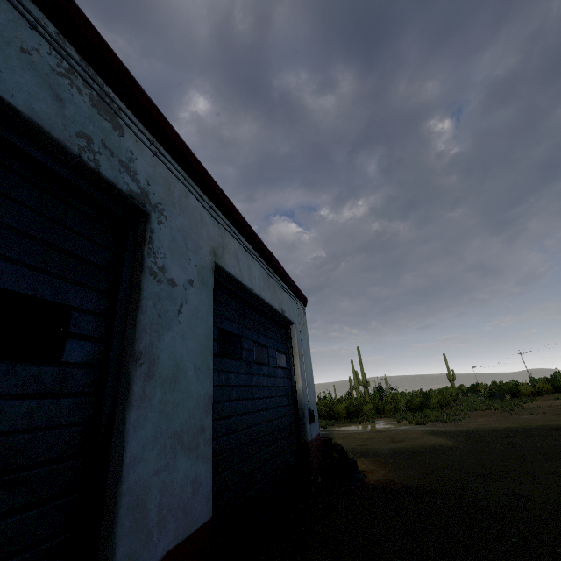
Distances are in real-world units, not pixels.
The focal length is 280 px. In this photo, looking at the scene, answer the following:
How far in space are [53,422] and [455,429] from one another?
54.8ft

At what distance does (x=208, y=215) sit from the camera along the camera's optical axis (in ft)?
10.9

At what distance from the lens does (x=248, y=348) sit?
411cm

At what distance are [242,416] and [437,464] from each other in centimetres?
646

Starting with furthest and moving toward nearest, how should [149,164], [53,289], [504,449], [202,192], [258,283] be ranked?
[504,449] → [258,283] → [202,192] → [149,164] → [53,289]

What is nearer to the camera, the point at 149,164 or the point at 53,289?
the point at 53,289

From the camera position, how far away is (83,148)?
5.97 ft

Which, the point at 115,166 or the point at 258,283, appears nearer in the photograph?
the point at 115,166

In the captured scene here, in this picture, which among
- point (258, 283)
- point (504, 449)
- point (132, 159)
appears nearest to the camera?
point (132, 159)

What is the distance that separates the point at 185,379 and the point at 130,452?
2.24 feet

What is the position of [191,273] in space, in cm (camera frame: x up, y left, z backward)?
(7, 87, -274)

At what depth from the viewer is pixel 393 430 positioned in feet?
49.0

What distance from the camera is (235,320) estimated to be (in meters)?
3.87

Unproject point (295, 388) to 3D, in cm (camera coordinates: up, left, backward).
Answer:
(-227, -32, -589)

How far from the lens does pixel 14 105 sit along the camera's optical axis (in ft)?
4.78

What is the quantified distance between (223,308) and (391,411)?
2797 centimetres

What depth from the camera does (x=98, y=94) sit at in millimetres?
2012

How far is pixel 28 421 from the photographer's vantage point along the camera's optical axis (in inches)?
54.9

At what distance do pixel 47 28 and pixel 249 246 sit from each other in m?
3.08

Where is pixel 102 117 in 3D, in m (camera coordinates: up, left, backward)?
(1.18, 1.28, -2.03)

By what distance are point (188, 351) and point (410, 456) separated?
349 inches

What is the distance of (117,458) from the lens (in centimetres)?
169

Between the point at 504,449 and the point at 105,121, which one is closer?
the point at 105,121
